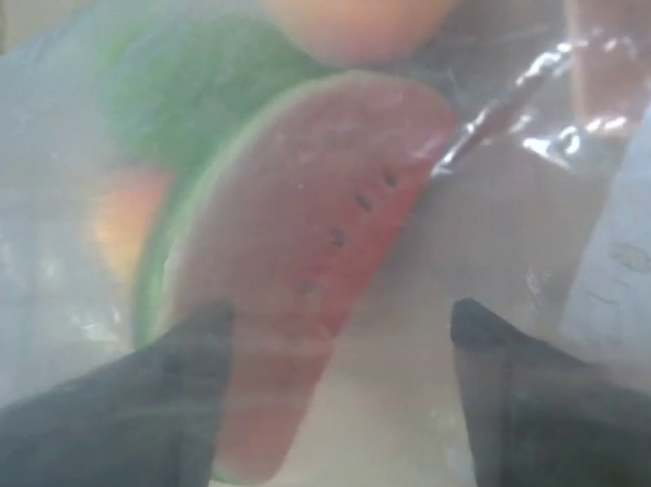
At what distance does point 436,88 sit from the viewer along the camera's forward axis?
20.7 centimetres

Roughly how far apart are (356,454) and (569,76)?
6.88 inches

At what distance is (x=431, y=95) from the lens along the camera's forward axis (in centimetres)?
20.8

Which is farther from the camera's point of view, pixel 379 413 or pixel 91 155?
pixel 91 155

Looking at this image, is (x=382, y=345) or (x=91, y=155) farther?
(x=91, y=155)

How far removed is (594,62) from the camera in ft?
0.558

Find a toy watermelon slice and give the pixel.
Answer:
(297, 258)

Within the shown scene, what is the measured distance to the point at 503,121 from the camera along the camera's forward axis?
0.191 meters

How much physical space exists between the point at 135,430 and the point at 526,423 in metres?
0.063

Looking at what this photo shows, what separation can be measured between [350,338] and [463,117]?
0.339 ft

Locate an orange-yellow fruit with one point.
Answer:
(122, 225)

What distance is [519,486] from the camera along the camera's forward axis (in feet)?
0.299

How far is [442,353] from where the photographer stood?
0.689 feet

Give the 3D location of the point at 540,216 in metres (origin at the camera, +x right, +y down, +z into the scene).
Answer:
(0.074, -0.009, 0.183)

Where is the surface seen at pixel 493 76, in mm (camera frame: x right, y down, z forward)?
(61, -60, 193)

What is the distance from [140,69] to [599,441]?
0.316 m

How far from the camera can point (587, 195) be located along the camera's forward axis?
0.175 meters

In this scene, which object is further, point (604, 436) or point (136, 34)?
point (136, 34)

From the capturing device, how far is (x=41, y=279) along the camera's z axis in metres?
0.376
